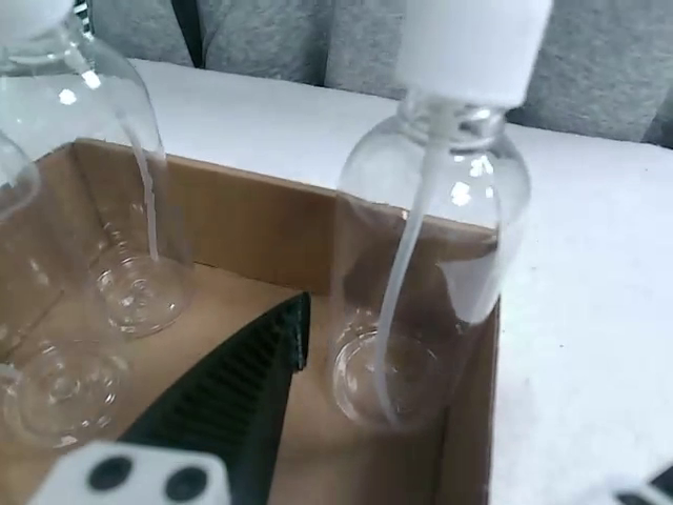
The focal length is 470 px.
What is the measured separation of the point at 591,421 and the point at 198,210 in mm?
168

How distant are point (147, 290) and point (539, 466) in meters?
0.156

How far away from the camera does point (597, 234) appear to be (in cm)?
25.2

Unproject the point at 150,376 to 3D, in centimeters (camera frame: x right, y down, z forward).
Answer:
(-7.3, 4.6, 17.7)

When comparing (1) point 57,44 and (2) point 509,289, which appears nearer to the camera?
(1) point 57,44

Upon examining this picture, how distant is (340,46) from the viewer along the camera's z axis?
32.6 cm

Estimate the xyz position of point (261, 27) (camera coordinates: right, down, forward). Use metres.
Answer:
(-0.061, -0.162, 0.342)

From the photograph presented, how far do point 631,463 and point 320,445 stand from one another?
107 mm

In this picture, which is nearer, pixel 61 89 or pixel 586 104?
pixel 61 89

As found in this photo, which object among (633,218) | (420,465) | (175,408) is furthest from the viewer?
(633,218)

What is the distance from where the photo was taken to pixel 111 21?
0.373 meters

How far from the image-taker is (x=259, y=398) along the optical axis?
0.100m

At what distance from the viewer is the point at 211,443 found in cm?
8.5

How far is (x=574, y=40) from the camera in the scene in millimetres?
285

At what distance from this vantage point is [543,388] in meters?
0.181

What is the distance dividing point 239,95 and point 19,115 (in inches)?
9.66

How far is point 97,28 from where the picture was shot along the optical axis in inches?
15.03

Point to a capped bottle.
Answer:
[426,264]
